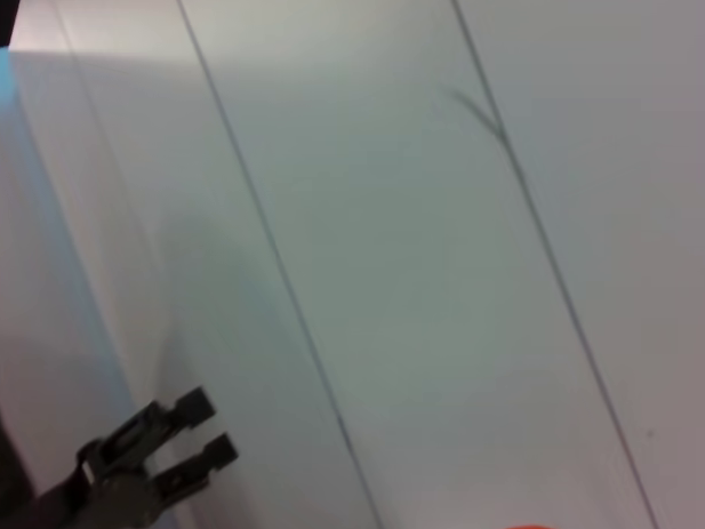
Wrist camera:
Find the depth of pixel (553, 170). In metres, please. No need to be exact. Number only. 0.40
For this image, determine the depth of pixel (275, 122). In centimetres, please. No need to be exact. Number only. 55
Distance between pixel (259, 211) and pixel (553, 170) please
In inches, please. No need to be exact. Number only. 11
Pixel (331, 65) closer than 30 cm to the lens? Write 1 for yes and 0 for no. 0
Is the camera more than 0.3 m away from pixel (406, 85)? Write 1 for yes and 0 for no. 1
